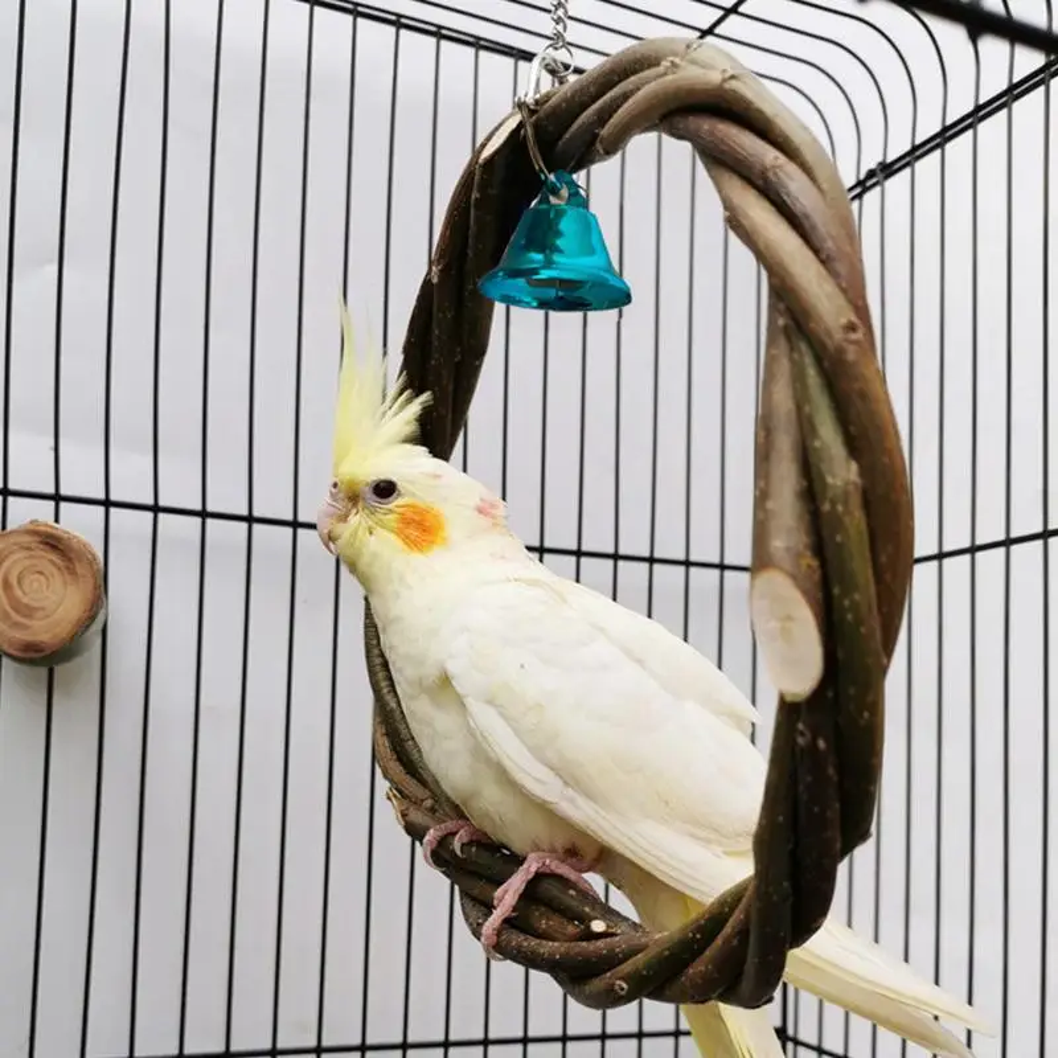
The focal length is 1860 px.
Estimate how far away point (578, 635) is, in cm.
54.2
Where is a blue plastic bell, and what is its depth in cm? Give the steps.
Location: (557, 257)
Edges: (556, 311), (560, 171)
Apparent size = sqrt((560 - 556)^2 + (311 - 171)^2) = 140 px
Real size ≈ 3.7 cm
Depth = focal length * real size / apparent size = 1860 * 3.7 / 140 = 49.2 cm
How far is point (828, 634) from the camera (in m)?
0.337
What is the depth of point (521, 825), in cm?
52.2
